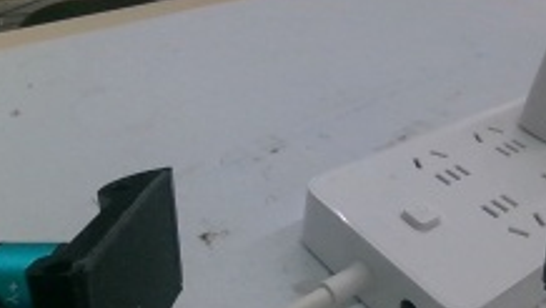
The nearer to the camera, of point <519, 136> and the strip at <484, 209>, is the strip at <484, 209>.
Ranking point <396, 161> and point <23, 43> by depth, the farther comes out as point <23, 43>.
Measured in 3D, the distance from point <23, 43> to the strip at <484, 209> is 33.6 cm.
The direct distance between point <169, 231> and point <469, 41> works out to 39.4 cm.
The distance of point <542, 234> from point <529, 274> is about 2.4 cm.
